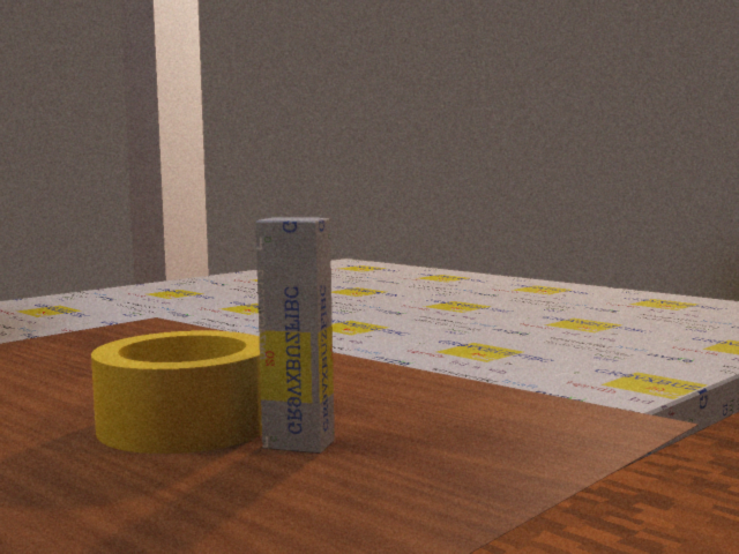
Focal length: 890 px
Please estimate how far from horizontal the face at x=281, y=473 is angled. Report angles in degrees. 0
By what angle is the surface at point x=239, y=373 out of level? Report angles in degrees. 90
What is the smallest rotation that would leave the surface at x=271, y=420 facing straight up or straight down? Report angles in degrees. 90
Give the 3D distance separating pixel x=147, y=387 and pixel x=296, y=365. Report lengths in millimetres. 83
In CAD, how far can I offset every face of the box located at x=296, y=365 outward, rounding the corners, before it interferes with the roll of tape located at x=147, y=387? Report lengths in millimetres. 11
